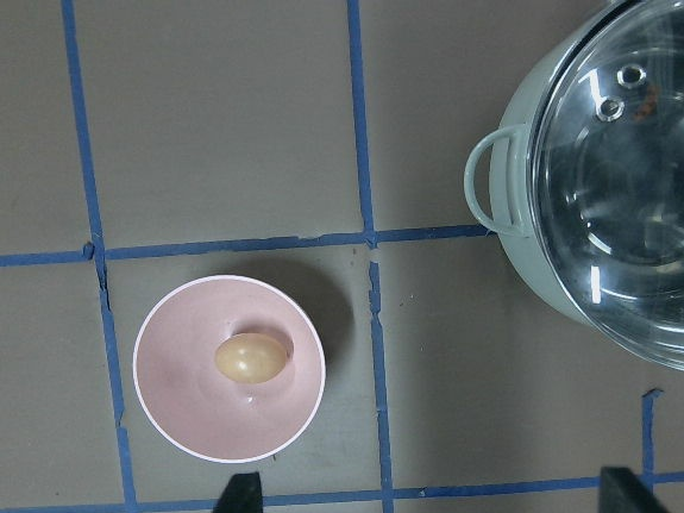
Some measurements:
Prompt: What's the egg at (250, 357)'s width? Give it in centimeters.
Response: 4.1cm.

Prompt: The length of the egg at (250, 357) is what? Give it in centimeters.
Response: 5.9cm.

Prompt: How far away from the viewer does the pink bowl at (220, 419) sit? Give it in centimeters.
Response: 47.0cm.

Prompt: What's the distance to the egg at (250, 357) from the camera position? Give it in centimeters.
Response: 45.2cm.

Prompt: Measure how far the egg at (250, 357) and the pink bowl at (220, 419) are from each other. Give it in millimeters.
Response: 65mm.

